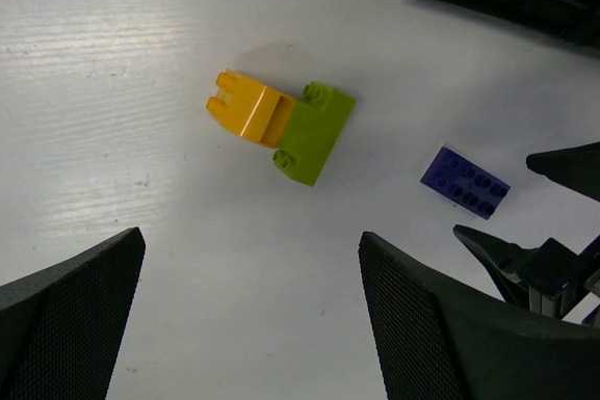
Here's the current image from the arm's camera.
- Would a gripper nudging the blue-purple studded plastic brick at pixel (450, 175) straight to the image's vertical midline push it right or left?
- Left
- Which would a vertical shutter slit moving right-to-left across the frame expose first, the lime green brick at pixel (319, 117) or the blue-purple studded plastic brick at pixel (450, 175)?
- The blue-purple studded plastic brick
